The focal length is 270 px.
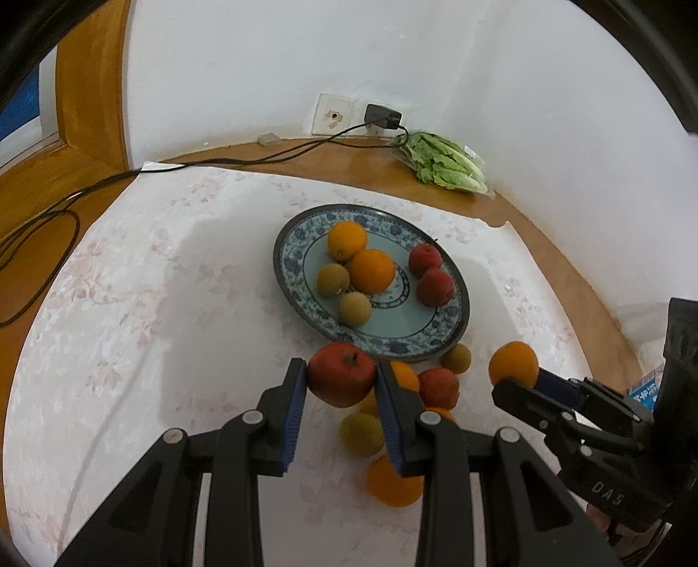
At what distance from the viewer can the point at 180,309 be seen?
0.168m

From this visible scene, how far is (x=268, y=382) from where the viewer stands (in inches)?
6.12

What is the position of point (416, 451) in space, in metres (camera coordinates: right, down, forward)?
(0.024, 0.046, 0.068)

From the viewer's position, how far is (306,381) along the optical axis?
4.44 inches

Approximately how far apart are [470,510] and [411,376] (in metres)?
0.108

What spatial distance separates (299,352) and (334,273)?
0.201ft

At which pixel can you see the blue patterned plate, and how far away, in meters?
(440, 340), 0.194 meters

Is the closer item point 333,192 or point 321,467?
point 321,467

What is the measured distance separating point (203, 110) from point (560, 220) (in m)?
0.775

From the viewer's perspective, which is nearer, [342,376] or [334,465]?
[342,376]

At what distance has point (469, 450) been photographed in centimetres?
6.6

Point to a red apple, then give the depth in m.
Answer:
(342, 378), 0.105 m

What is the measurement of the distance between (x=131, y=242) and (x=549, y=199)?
0.789 m

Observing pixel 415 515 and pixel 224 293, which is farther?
pixel 224 293

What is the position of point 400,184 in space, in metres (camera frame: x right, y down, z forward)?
(0.103, -0.187, 0.402)

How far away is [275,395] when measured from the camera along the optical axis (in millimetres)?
92

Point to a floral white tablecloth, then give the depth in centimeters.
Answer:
[131, 305], 15.6 centimeters

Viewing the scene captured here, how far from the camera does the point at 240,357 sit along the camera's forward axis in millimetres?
160

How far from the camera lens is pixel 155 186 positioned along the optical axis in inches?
9.86

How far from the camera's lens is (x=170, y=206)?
0.233m
